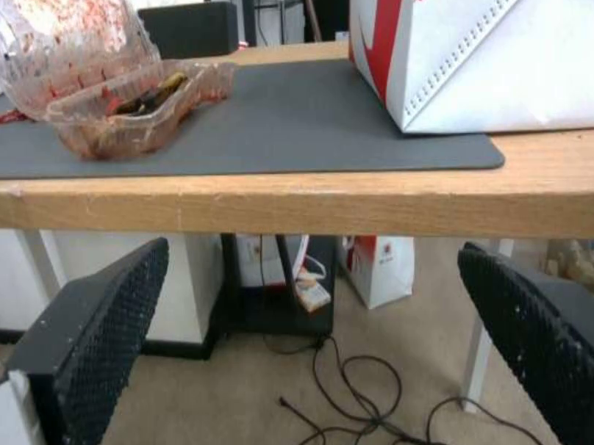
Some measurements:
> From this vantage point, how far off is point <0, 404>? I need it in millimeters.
It's about 59 mm away.
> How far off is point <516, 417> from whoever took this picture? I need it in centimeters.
Estimated at 101.5 cm.
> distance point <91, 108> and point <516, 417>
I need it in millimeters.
Approximately 1171 mm.
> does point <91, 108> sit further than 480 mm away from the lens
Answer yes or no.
no
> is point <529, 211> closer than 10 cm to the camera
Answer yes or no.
no
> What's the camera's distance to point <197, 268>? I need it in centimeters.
About 117.5 cm.
